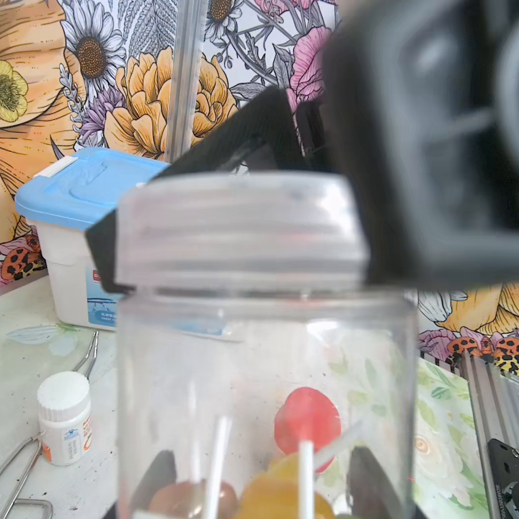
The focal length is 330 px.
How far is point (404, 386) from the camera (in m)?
0.066
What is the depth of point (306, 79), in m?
0.614
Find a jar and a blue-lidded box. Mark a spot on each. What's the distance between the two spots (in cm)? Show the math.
Jar: pixel (258, 335), depth: about 5.6 cm
Blue-lidded box: pixel (75, 190), depth: about 41.0 cm
Gap in the image plane: about 26.2 cm
Depth gap = 41.0 - 5.6 = 35.4 cm
Distance = sqrt(gap in the image plane^2 + depth gap^2) = sqrt(26.2^2 + 35.4^2) = 44.0 cm
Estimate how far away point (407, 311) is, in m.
0.062
